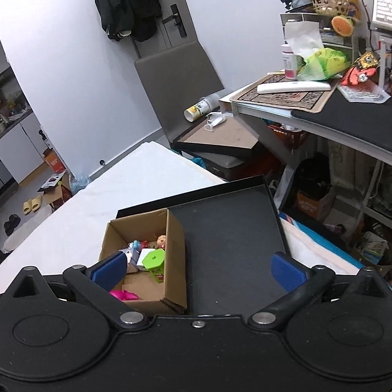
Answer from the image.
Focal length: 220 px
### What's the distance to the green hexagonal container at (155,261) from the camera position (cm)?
43.4

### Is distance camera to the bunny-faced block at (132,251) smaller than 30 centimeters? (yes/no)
no

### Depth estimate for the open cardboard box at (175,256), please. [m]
0.419

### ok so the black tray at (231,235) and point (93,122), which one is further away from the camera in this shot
point (93,122)

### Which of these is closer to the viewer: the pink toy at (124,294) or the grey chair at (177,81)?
pink toy

